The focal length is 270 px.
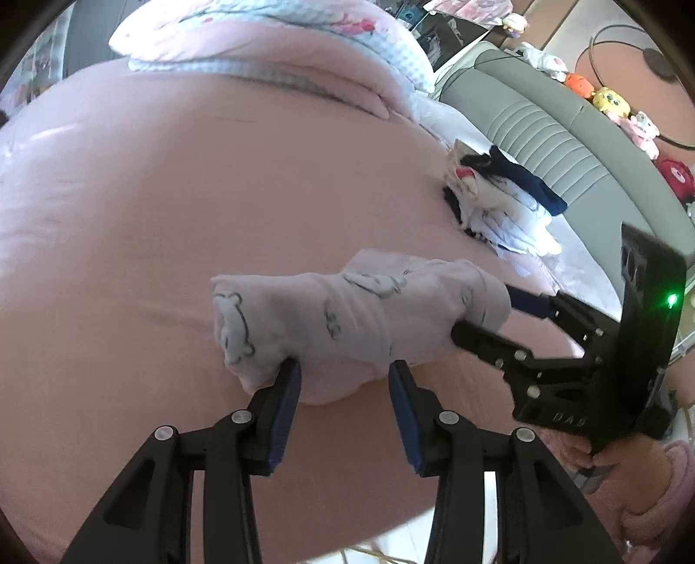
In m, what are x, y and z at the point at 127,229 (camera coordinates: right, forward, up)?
(-0.199, 0.182, 0.061)

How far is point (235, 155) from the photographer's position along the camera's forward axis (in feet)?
0.95

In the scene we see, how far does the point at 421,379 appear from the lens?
0.22m

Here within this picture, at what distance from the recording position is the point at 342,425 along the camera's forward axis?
0.17m

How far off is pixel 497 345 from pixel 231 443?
140mm

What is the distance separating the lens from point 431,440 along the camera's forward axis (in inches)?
2.80

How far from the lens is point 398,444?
18.2 cm

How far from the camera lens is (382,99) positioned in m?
0.60

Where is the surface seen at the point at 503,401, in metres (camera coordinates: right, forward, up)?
(0.177, 0.244, -0.118)

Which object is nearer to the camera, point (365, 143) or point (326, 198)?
point (326, 198)

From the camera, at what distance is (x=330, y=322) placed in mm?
131

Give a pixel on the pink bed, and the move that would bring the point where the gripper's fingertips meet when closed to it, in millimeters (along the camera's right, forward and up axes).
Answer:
(217,195), offset (-131, 113, 139)

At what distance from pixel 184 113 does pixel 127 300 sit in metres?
0.36

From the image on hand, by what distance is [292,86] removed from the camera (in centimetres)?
53.5

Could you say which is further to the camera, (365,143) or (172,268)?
(365,143)

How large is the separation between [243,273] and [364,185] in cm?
23.1

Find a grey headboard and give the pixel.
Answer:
[565, 130]

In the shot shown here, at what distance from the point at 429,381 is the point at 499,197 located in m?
0.31

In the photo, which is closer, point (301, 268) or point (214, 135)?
point (301, 268)
